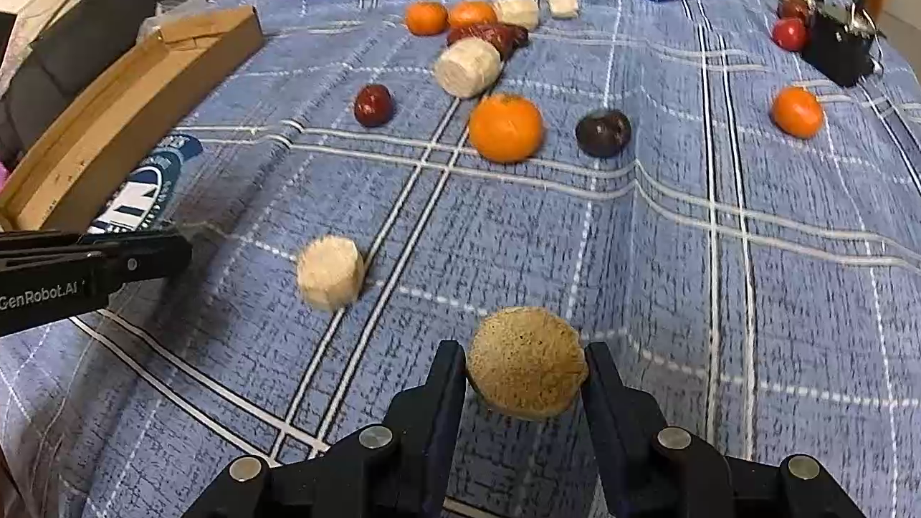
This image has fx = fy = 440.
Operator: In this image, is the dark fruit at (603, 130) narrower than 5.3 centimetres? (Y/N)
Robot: Y
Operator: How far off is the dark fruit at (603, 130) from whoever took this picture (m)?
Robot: 0.207 metres
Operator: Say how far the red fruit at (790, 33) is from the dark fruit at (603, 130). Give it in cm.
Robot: 23.9 centimetres
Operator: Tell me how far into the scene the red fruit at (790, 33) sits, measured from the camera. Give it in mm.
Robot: 291 millimetres
